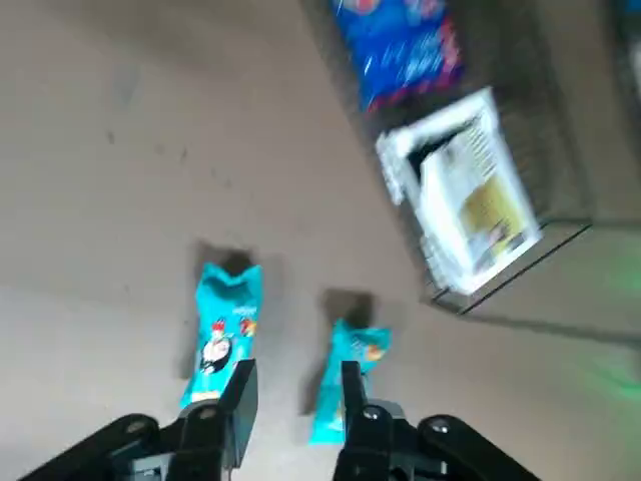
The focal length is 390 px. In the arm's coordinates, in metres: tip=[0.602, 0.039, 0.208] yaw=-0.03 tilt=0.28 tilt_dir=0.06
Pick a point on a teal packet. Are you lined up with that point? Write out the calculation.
Teal packet: at (227, 300)
Going straight down, the gripper lands at: (254, 290)
Error right in the image ≈ -0.022 m
Error up in the image ≈ -0.005 m
Image right, in the arm's axes = (cos(yaw), sin(yaw)) = (cos(-0.03), sin(-0.03)) = (1.000, -0.030)
Image up, in the arm's axes = (-sin(yaw), cos(yaw)) = (0.030, 1.000)
Move = error right × image right + error up × image up = -0.022 × (1.000, -0.030) + (-0.005) × (0.030, 1.000) = (-0.022, -0.004) m
Target = tip + move = (0.602, 0.039) + (-0.022, -0.004) = (0.580, 0.035) m
Distance to move = √((-0.022)² + (-0.004)²) = 0.022 m
Lined up (within 0.02 m)? 0.022 ≥ 0.02, so no
